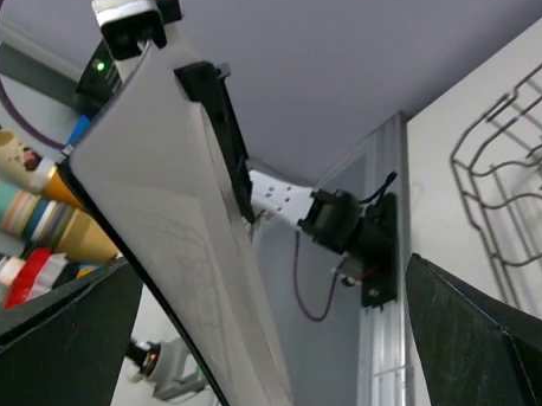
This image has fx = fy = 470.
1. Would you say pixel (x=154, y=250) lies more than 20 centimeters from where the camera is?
No
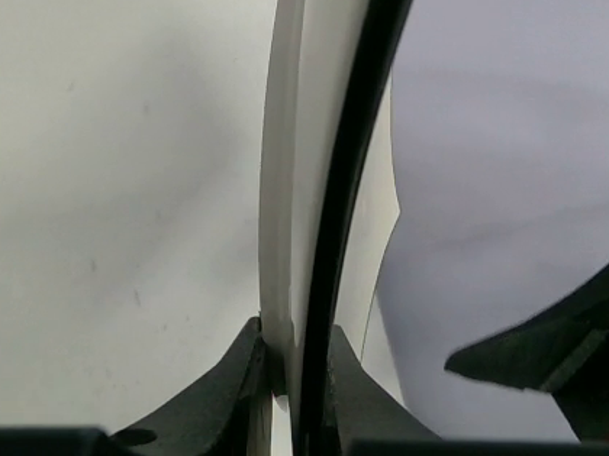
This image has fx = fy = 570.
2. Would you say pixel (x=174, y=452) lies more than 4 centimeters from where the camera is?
Yes
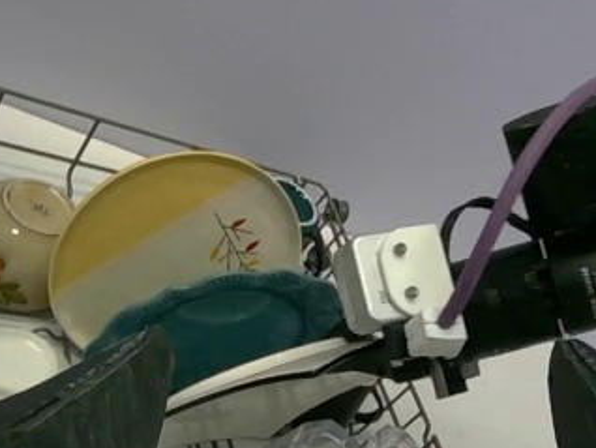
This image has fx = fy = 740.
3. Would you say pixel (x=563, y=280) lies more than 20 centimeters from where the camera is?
Yes
